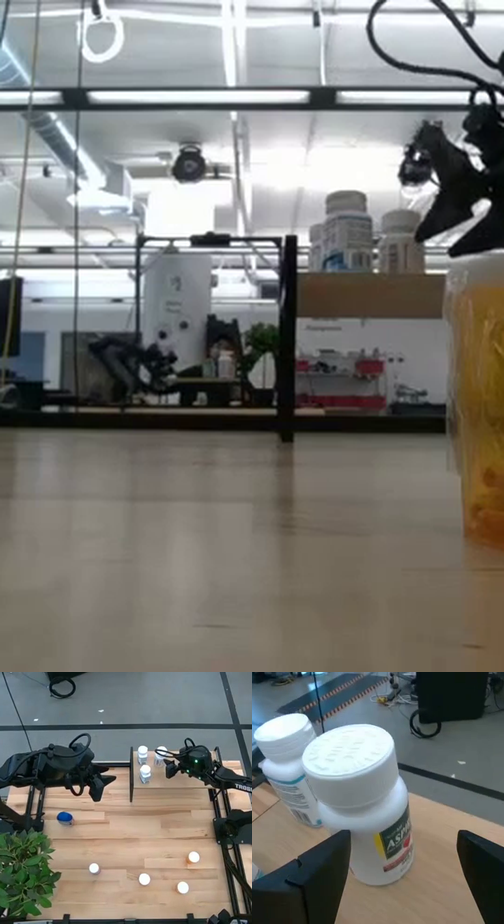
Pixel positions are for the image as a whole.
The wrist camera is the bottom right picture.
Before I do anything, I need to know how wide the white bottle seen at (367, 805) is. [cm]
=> Approximately 5 centimeters.
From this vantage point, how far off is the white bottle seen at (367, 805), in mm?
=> 104 millimeters or so.
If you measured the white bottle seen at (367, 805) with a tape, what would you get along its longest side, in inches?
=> Looks like 4 inches.
